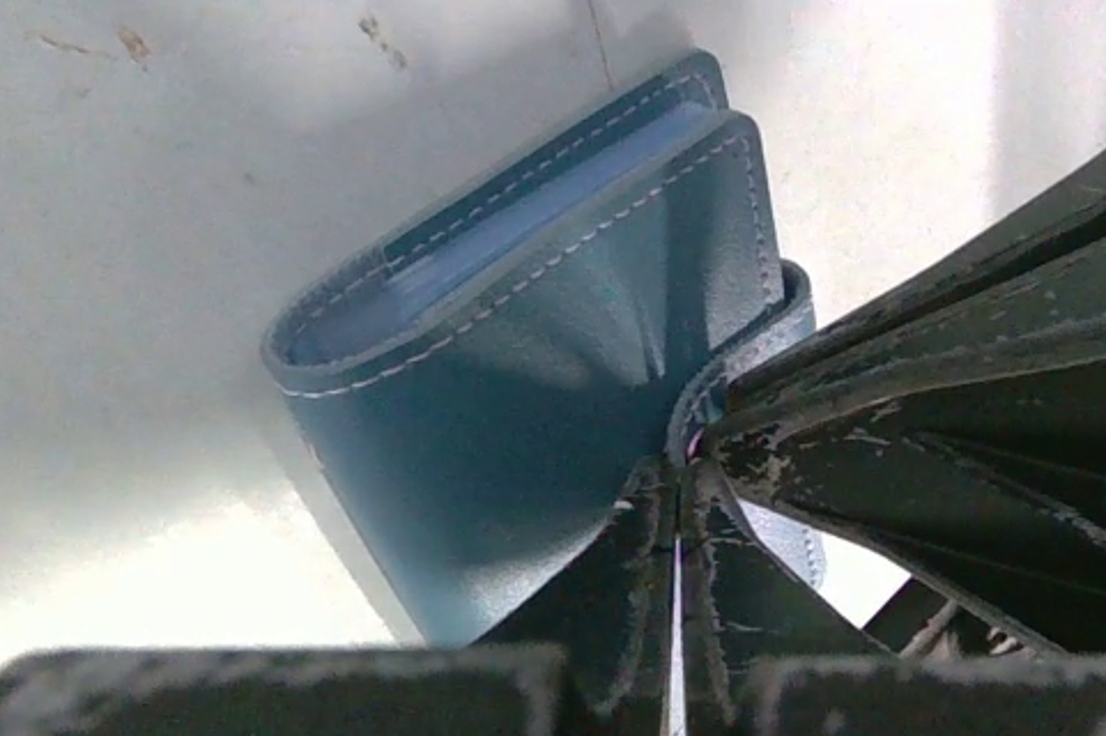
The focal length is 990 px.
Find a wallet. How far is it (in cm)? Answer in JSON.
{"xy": [504, 357], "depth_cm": 12.1}
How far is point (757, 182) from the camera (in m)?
0.14
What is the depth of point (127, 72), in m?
0.10
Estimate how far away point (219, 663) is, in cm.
3.5
